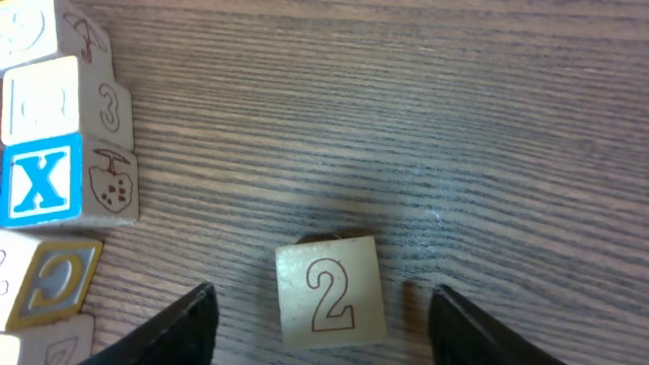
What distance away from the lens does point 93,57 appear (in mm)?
139

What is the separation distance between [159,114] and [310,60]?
0.234 ft

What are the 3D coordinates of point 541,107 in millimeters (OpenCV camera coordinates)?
(85, -29, 127)

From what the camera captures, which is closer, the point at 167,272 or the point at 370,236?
the point at 370,236

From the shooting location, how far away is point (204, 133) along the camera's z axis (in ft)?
0.465

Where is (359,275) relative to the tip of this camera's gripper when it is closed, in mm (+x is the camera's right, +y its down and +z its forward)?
(11, -8, 0)

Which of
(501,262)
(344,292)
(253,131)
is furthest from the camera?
(253,131)

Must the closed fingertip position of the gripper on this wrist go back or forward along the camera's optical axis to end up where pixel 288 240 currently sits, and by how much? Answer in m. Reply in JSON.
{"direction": "forward", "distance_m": 0.034}

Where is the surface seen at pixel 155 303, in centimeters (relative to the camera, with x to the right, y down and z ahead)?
(-6.6, 4.9, 13.1)

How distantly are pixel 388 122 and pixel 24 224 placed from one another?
0.135m

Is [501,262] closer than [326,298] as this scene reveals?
No

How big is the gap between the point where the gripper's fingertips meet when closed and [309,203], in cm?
4.5

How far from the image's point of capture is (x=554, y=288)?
0.115m

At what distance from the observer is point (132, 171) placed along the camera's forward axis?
13.8 centimetres

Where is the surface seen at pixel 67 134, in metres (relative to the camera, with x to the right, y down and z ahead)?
(-0.089, -0.017, 0.114)

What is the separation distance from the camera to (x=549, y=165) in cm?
12.3

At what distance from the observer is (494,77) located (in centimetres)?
13.1

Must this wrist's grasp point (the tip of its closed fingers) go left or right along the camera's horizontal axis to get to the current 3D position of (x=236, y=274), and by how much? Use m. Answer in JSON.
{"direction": "left", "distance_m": 0.033}

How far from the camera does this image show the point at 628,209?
0.383 ft

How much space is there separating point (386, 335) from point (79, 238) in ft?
0.394

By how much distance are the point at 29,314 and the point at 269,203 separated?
0.089 meters

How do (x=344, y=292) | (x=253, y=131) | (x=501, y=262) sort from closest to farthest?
(x=344, y=292)
(x=501, y=262)
(x=253, y=131)

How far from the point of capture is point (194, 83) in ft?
0.482

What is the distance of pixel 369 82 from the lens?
0.137 m

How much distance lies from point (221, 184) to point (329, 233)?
49 mm

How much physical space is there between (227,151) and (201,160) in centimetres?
1.2

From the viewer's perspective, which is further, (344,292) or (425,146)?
(425,146)
